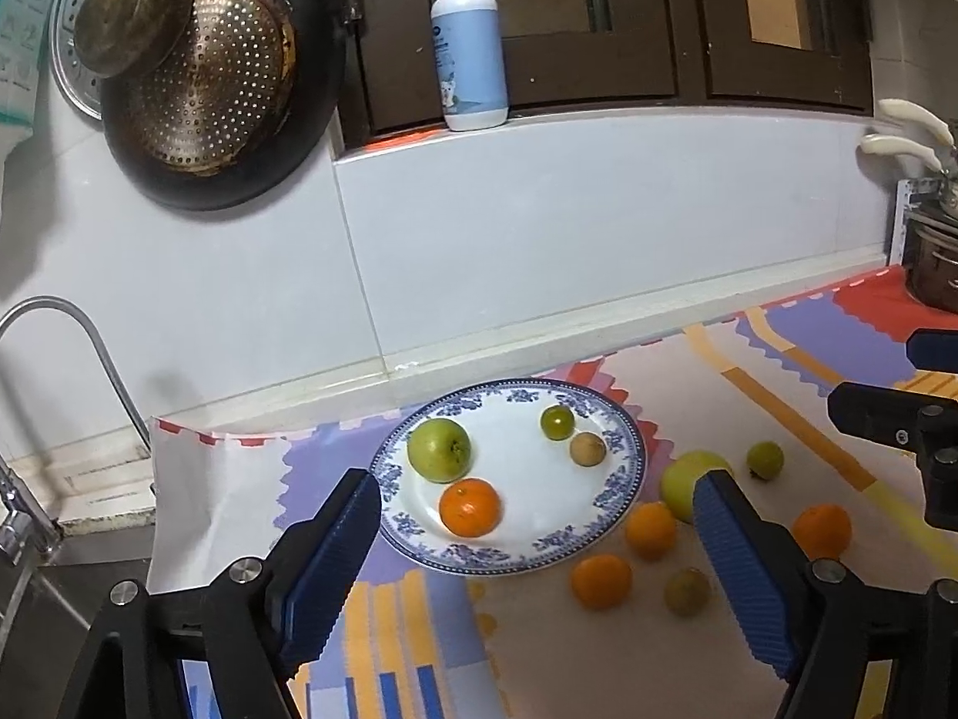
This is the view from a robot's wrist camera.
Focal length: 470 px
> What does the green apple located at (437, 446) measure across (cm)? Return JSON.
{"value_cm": 4.9}
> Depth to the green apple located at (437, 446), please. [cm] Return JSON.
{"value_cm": 34.1}
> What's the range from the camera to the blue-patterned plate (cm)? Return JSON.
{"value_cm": 32.4}
